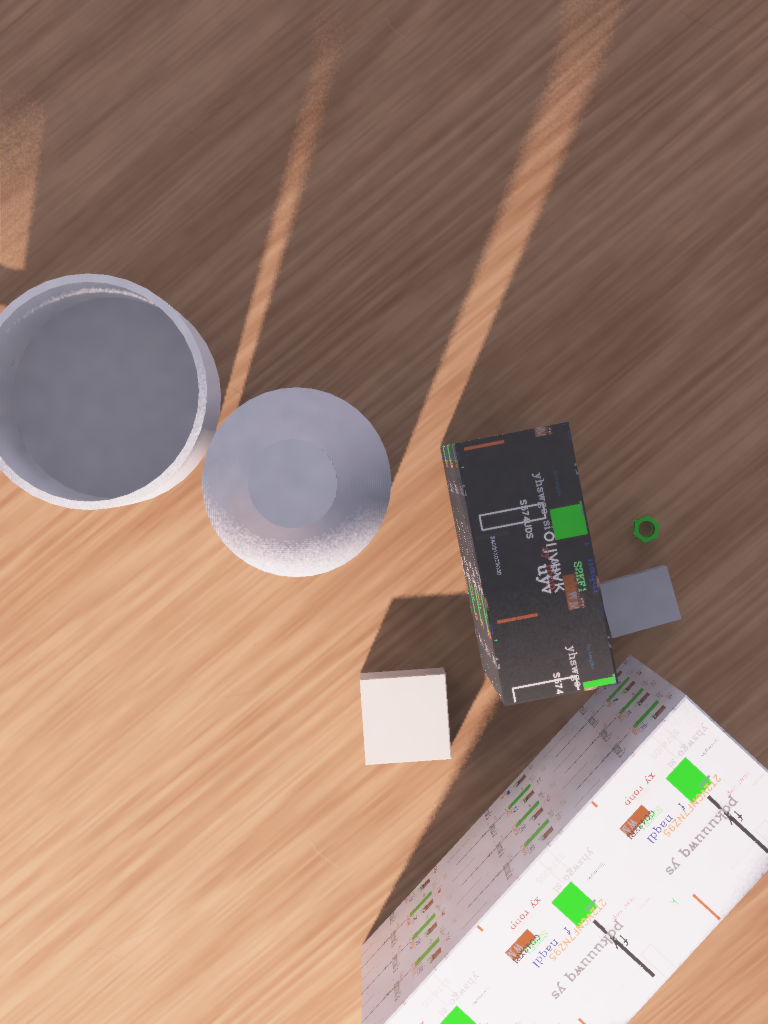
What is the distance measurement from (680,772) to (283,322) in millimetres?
298

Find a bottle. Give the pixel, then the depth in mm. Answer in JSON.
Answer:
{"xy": [296, 482], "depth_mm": 1003}

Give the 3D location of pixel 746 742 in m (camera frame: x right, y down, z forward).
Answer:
(0.146, 0.093, 1.206)

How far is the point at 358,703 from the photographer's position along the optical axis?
47.44 inches

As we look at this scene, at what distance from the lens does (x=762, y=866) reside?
0.996 m

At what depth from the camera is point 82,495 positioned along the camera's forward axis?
1.173 metres

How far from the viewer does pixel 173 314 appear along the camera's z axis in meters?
1.093

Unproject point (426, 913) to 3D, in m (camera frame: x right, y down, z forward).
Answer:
(0.016, 0.150, 1.119)

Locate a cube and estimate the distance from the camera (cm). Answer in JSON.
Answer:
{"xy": [405, 716], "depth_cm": 117.1}

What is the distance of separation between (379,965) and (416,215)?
0.302 meters

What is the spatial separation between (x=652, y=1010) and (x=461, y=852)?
0.363ft

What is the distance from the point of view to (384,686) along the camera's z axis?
1171 mm

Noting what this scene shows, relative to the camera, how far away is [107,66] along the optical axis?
1200 mm

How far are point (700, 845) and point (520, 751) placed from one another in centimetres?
21.6

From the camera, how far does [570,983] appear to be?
0.996 meters

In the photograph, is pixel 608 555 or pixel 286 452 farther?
pixel 608 555

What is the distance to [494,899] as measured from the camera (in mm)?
1004

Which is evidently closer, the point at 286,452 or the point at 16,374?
the point at 286,452
